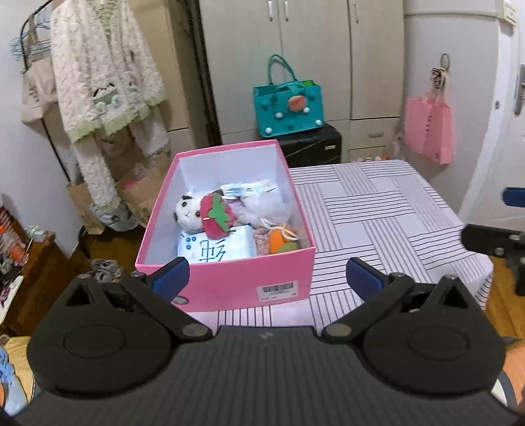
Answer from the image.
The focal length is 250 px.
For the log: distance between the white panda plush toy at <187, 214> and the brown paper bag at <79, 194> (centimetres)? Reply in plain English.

Close to 112.2 centimetres.

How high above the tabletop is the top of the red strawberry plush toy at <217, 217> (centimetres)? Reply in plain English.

Its top is 9.9 centimetres up.

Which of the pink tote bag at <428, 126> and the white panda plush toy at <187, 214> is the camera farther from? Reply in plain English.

My answer is the pink tote bag.

